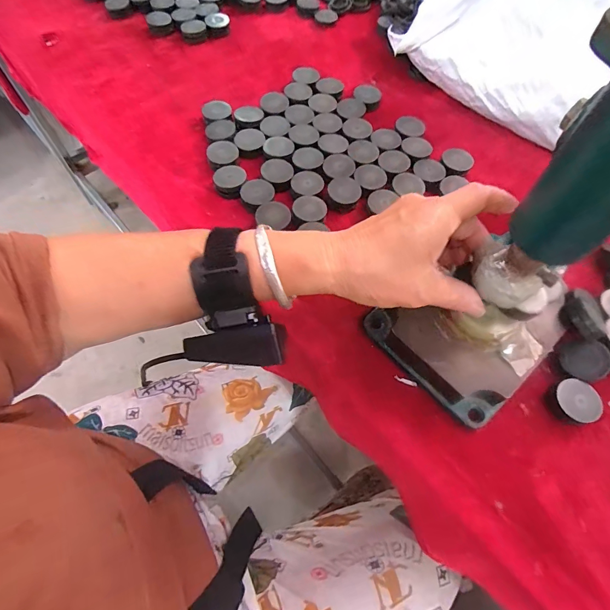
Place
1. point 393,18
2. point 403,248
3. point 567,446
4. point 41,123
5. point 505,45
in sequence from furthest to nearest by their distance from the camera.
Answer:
point 41,123 > point 393,18 > point 505,45 > point 567,446 > point 403,248

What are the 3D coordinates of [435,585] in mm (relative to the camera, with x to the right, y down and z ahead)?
(118, 254, 339)

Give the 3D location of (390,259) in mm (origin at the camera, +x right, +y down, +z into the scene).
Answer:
(52, -28, 226)

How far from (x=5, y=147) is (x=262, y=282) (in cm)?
163.0

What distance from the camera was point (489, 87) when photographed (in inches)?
15.89

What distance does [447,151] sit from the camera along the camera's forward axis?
398 millimetres

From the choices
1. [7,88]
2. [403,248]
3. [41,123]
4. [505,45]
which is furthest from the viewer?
[41,123]

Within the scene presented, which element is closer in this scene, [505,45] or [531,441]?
[531,441]

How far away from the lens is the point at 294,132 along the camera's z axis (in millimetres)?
407

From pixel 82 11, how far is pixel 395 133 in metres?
0.488

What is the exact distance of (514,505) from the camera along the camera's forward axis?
0.257 meters

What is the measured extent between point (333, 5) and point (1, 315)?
1.993 ft

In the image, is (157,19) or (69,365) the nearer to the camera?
(157,19)

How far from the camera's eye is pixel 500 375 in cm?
26.7

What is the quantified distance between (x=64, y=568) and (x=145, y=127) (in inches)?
16.50

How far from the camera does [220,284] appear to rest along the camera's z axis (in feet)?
0.780

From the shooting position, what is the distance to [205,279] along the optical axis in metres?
0.233

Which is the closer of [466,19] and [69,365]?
[466,19]

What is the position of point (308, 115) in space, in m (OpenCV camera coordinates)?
(0.004, -0.216, 0.423)

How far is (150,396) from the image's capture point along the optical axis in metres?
0.415

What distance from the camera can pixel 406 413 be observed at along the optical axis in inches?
11.01

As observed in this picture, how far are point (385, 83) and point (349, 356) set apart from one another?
1.320 feet

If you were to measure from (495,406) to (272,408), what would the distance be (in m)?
0.243
